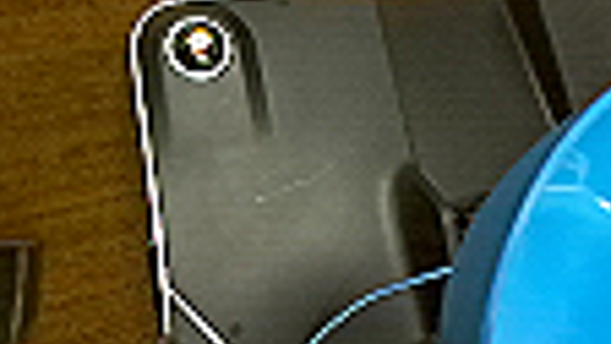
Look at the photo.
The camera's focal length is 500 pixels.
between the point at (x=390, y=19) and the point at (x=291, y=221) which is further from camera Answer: point at (x=390, y=19)
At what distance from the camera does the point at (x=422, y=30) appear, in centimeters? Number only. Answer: 52.7
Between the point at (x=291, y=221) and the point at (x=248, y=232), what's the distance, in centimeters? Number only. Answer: 3.6
